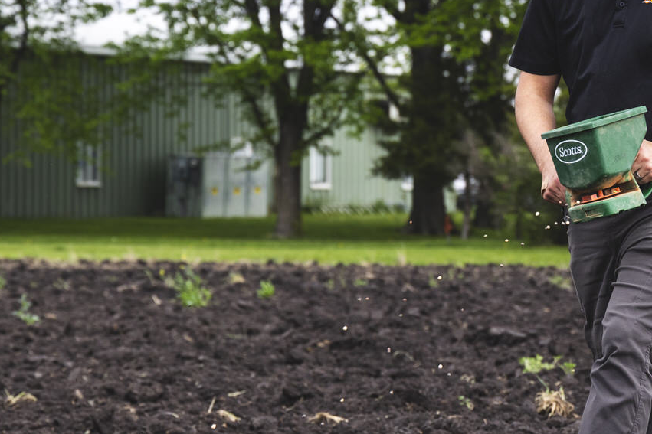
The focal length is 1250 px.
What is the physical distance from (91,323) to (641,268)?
5.76m

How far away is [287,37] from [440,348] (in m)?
20.8

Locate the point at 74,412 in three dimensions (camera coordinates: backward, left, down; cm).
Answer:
(-613, 119, 93)

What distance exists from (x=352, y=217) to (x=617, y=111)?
1513 inches

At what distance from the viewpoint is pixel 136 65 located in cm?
2902

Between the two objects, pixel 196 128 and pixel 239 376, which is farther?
pixel 196 128

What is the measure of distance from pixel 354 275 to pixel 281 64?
1507 cm

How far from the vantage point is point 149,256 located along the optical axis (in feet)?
53.3

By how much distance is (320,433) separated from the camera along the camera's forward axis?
560cm

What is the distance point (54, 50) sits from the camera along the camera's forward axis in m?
30.8

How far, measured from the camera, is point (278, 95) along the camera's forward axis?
27.6 m

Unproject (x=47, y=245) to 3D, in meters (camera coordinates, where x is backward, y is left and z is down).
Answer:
(-21.00, 4.53, 0.45)

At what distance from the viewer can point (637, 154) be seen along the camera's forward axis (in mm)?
3371

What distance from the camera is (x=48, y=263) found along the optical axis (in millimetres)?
13681

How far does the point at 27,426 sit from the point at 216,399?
93 centimetres

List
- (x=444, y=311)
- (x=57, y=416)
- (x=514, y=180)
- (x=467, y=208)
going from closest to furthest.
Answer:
(x=57, y=416), (x=444, y=311), (x=514, y=180), (x=467, y=208)

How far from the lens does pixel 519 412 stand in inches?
231

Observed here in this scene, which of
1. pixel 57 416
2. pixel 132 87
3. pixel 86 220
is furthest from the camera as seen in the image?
pixel 86 220

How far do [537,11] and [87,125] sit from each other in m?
27.1

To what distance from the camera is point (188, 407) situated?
6.18 metres

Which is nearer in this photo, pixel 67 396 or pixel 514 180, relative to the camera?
pixel 67 396

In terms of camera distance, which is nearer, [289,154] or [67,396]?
[67,396]

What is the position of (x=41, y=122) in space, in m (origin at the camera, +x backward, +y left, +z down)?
(-29.36, 6.49, -2.20)
